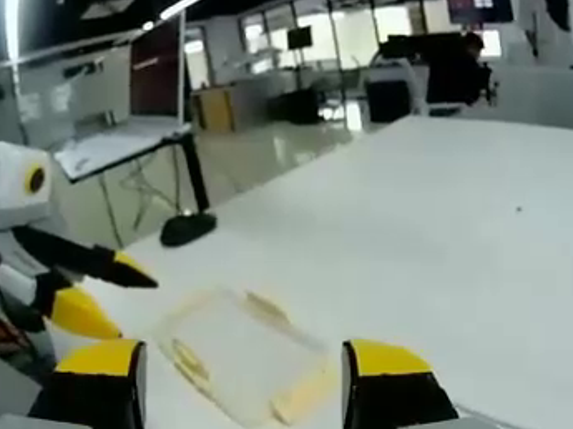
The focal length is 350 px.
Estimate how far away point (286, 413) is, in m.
0.232
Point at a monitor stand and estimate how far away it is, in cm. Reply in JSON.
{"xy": [185, 220], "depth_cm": 58.3}
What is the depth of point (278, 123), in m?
5.384
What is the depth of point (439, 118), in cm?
102.5
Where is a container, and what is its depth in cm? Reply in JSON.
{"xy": [238, 350], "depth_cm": 31.5}
